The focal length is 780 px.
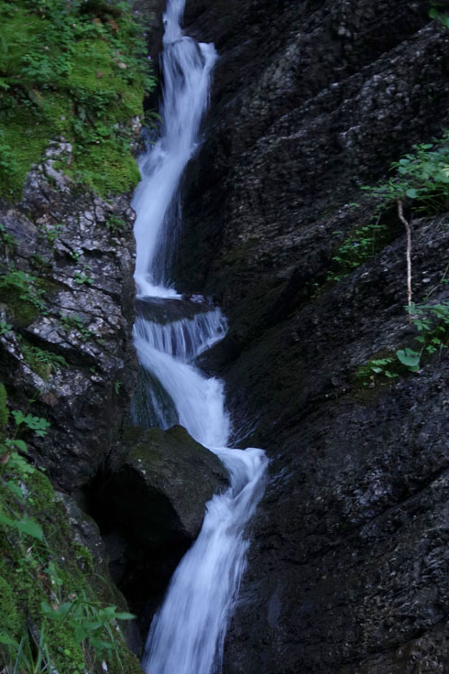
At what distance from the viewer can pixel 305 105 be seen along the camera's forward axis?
11415mm

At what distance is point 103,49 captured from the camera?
26.1 ft

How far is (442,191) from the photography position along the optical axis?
8.12 m

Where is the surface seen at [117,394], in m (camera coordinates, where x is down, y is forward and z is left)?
(0.48, 6.52, 0.89)

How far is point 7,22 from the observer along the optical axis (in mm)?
7892

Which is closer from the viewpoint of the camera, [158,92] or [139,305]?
[139,305]

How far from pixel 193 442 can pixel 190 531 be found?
1016 mm

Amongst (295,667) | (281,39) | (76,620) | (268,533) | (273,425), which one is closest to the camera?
(76,620)

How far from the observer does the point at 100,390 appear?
249 inches

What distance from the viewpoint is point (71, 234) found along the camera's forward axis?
6.79m

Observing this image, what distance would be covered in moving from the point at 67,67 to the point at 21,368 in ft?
10.4

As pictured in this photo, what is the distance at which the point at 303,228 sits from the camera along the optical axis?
10.2 meters

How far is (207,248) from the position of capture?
11.6 m

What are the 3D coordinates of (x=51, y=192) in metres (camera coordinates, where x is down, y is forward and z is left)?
(-1.21, 6.87, 1.46)

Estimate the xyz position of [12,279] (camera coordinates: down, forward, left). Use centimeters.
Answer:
(-43, 620, 164)

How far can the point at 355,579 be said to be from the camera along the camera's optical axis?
229 inches

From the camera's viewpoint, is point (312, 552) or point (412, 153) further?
point (412, 153)

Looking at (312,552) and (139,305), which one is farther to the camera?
(139,305)

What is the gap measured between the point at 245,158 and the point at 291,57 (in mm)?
1756

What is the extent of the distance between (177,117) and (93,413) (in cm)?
894

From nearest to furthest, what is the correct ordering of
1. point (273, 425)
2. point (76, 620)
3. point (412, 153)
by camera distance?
1. point (76, 620)
2. point (273, 425)
3. point (412, 153)

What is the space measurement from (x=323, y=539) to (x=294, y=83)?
7.81m

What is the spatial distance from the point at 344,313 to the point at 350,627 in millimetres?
3437
